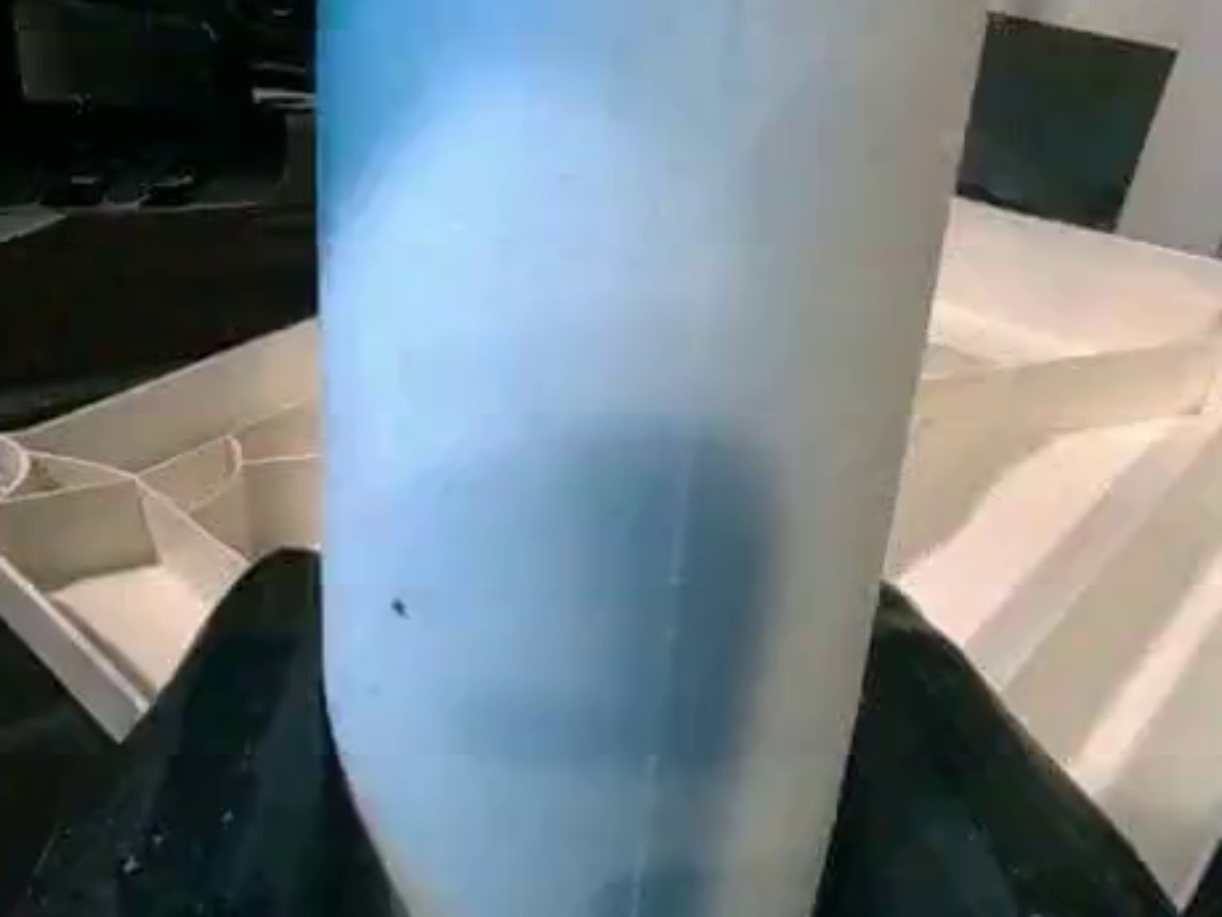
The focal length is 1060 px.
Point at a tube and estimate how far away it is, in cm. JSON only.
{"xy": [644, 102], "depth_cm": 5.3}
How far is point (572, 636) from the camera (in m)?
0.063
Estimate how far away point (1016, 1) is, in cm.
66.8
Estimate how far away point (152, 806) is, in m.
0.067
